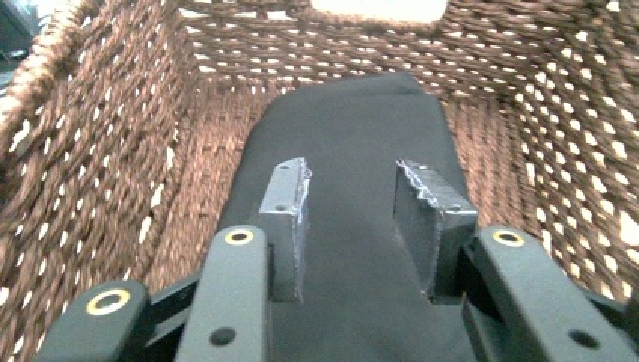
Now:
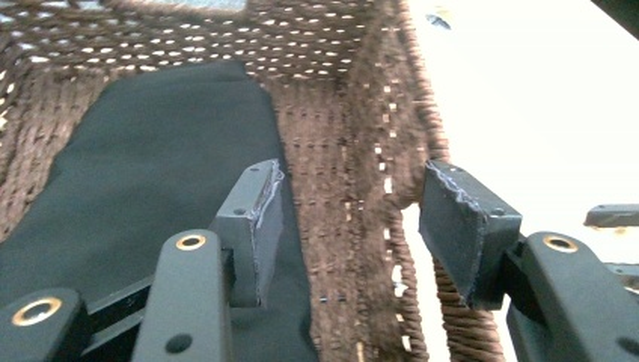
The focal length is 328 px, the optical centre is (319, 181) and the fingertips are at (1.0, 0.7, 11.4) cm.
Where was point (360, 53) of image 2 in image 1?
[547, 69]
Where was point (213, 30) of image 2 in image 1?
[391, 42]
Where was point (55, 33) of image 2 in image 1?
[233, 44]
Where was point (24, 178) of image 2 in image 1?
[197, 190]
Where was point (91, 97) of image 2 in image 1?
[251, 108]
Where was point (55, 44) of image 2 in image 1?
[228, 54]
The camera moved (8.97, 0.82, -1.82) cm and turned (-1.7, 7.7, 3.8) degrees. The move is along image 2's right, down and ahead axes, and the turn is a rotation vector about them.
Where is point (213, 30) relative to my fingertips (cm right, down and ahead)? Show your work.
Match in image 1: (391, 42)
Lens distortion: small
Corrected for the turn = (391, 42) rotated by (1.7, -7.7, -3.8) degrees = (337, 30)
Disparity in x = 337 - 213 = 124 px
Pixels from centre = 337 - 319 = 18 px
Depth = (focal length * move right - pixels from centre * move ahead) / disparity = (328 * 8.97 - 18 * (-1.82)) / 124 = (2942.16 - (-32.76)) / 124 = 2974.92 / 124 = 24.0 cm
Right of the camera = (x - centre x) * depth / focal length = (213 - 319) * 24.0 / 328 = -7.8 cm
Down from the camera = (y - centre y) * depth / focal length = (30 - 181) * 24.0 / 328 = -11.0 cm
From the fingertips = (right, down, depth) - fingertips = (-7.8, -11.0, 24.0) - (1.0, 0.7, 11.4) = (-8.8, -11.7, 12.6) cm
If I closed now, would that point be between the fingertips? no
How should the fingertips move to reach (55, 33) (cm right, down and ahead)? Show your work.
Match in image 1: (233, 44)
Lens distortion: small
Corrected for the turn = (233, 44) rotated by (1.7, -7.7, -3.8) degrees = (172, 33)
Disparity in x = 172 - 55 = 117 px
Pixels from centre = 172 - 319 = -147 px
Depth = (focal length * move right - pixels from centre * move ahead) / disparity = (328 * 8.97 - (-147) * (-1.82)) / 117 = (2942.16 - 267.54) / 117 = 2674.62 / 117 = 22.9 cm
Right of the camera ~ -18.7 cm
Down from the camera ~ -10.3 cm
From the fingertips = (right, down, depth) - fingertips = (-18.7, -10.3, 22.9) - (1.0, 0.7, 11.4) = (-19.7, -11.0, 11.5) cm
If I closed now, would that point be between the fingertips? no
